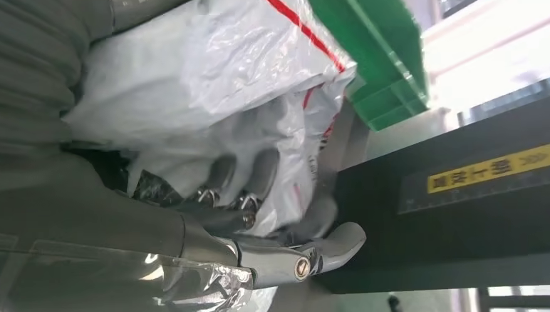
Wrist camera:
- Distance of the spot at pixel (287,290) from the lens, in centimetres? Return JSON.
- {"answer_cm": 28}
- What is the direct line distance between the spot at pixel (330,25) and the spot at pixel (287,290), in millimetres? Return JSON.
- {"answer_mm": 384}
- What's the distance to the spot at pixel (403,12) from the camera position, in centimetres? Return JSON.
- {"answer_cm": 69}
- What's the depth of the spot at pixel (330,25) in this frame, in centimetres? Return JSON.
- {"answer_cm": 47}
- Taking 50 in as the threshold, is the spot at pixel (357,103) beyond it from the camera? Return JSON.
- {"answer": false}
